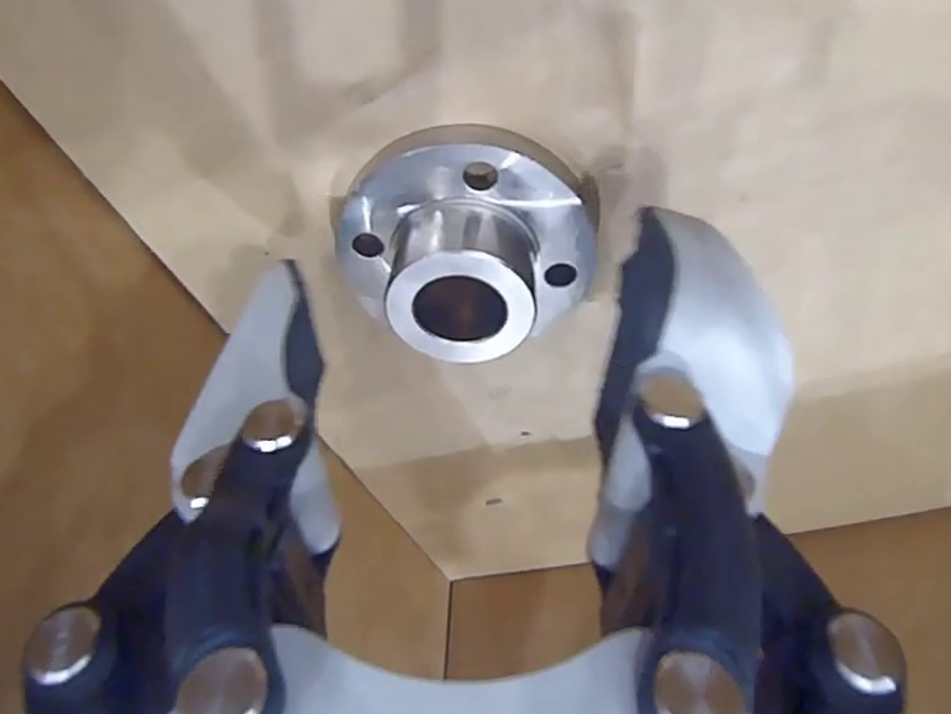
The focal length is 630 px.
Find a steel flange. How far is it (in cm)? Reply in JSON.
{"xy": [455, 232], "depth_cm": 12.0}
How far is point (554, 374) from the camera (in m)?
0.164
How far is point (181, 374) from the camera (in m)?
0.149
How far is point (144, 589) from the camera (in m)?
0.071
